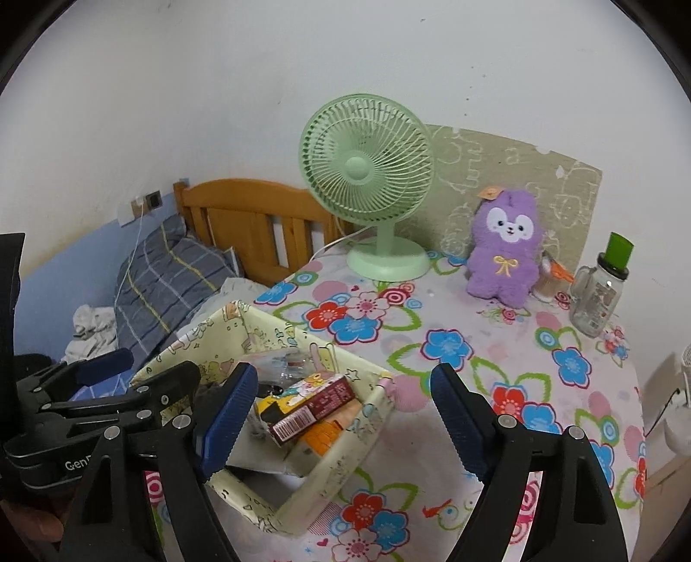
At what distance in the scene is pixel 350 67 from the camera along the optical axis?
1.439 feet

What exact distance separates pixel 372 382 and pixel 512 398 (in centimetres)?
20.1

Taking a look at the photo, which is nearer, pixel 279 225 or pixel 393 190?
pixel 393 190

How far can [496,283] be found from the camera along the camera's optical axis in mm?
401

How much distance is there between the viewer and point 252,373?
108 mm

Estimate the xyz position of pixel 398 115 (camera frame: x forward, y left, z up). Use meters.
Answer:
(0.294, -0.075, 0.244)

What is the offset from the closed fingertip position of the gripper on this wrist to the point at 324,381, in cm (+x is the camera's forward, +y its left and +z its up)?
(7.4, 1.6, -3.1)

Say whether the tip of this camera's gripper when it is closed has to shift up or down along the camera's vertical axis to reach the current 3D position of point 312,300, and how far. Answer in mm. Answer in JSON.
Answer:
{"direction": "up", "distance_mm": 29}

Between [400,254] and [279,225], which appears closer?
[400,254]

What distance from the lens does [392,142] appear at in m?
0.313

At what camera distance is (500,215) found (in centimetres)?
39.8

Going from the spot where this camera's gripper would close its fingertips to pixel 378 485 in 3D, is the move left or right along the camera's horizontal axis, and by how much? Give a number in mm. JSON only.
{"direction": "right", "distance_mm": 32}

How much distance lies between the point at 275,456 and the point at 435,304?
33.8 cm

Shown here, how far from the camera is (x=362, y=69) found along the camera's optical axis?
432 mm

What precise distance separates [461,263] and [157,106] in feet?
5.021

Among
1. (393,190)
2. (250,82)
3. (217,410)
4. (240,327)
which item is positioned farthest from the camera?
(250,82)

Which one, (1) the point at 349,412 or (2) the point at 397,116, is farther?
(2) the point at 397,116

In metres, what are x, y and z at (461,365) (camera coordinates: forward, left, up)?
(0.317, -0.155, -0.091)

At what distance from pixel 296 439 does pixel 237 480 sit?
0.061 metres

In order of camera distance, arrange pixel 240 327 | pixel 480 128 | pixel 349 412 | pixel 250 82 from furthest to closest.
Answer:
pixel 250 82
pixel 480 128
pixel 240 327
pixel 349 412

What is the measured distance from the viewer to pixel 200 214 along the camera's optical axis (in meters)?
1.015

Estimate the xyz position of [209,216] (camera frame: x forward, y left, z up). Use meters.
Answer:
(0.985, 0.565, 0.337)

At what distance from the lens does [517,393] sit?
0.884ft

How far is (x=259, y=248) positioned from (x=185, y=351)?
711mm

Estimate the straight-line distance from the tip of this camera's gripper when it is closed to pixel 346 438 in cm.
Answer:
6.6

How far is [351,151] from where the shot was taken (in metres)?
0.333

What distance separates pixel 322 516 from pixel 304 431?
10.0cm
